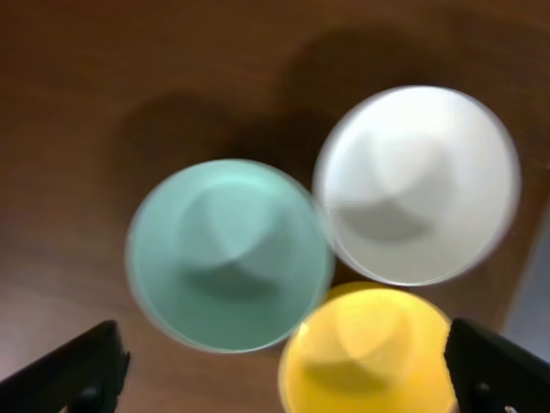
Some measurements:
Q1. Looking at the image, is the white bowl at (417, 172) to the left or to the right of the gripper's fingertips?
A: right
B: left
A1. A

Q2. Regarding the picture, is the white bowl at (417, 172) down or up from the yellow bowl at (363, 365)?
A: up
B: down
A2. A

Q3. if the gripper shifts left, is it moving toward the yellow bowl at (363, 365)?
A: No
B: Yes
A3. A

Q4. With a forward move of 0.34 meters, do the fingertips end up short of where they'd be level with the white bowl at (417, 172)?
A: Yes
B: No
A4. B

